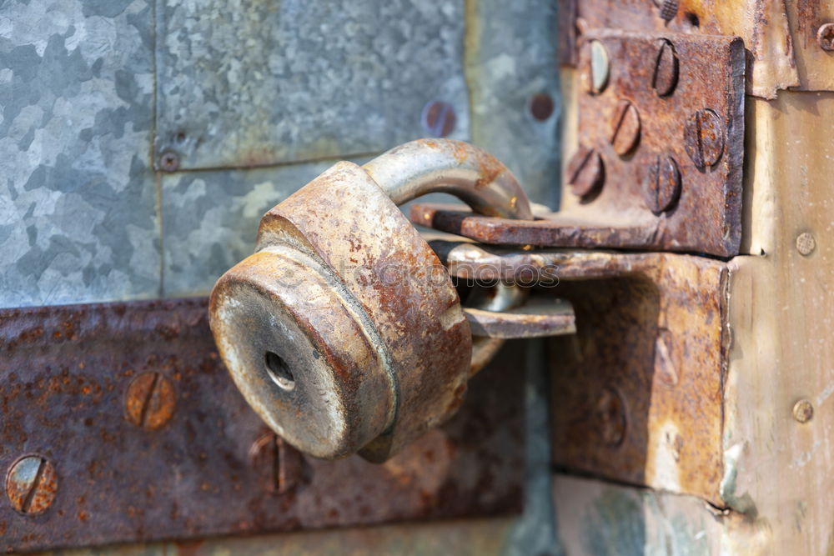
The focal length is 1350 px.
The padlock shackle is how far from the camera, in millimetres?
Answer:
325 mm
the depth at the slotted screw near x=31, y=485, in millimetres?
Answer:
340 mm
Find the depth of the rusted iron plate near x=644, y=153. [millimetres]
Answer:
347 mm
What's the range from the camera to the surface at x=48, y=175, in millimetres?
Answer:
338 mm
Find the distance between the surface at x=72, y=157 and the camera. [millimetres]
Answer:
339 mm
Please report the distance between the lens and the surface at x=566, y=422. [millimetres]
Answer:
389 mm
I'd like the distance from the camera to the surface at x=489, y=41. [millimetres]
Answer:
375 mm
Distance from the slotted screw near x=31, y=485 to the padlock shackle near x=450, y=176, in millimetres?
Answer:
131 mm
